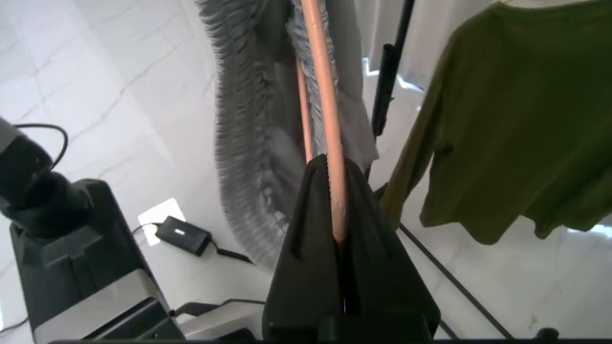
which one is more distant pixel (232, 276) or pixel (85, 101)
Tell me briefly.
Pixel (85, 101), I'd say.

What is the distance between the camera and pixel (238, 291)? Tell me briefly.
Looks like 110.9 cm.

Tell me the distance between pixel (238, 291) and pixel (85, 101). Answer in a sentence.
My estimate is 139.8 cm.

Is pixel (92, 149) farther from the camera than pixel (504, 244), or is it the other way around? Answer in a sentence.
The more distant is pixel (92, 149).

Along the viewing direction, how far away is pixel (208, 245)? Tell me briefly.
Close to 121.0 cm.

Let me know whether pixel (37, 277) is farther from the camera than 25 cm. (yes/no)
yes

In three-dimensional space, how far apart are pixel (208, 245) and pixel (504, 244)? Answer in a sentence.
I'd say 114.0 cm.

